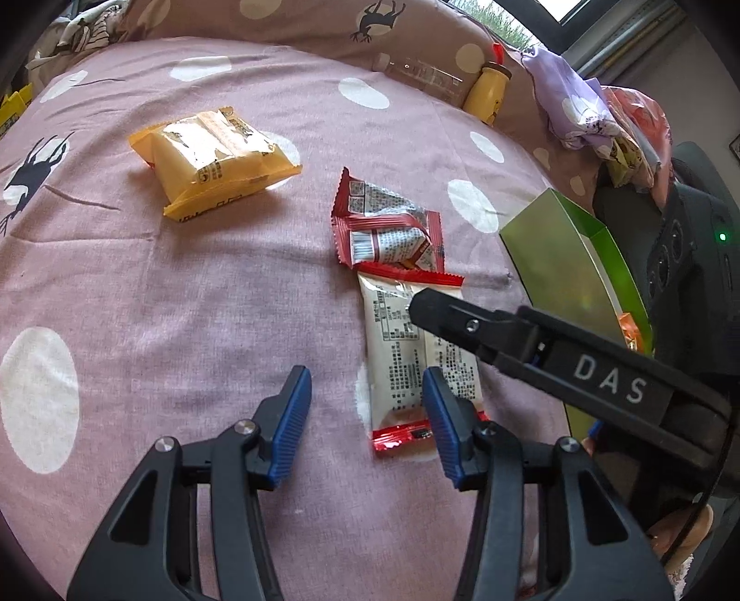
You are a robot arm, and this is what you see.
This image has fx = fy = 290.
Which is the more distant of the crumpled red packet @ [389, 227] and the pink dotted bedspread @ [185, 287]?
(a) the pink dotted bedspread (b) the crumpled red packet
(b)
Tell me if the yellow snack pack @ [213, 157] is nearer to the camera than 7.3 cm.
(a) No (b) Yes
(a)
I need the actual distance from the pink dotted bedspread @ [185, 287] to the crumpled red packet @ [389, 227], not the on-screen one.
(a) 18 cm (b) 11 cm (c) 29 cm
(b)
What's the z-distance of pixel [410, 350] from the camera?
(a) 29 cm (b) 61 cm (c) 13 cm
(c)
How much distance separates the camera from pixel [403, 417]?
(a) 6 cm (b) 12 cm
(b)
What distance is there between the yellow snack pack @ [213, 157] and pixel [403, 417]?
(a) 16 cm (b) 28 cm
(a)
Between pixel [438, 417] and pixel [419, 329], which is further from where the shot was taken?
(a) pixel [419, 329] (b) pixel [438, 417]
(a)
